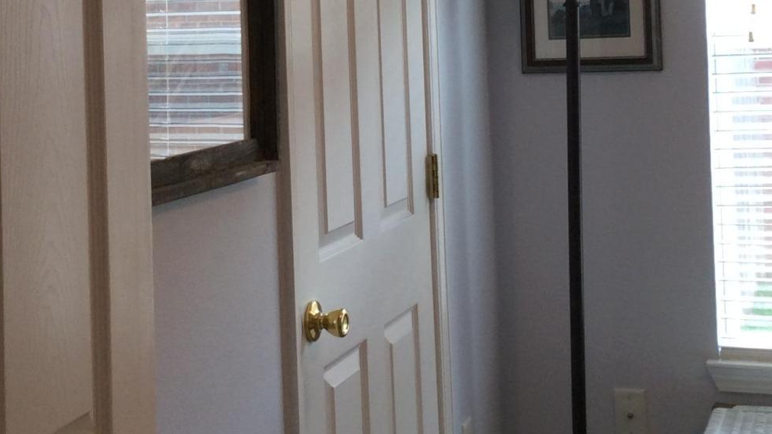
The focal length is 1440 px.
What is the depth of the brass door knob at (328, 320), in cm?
233.3
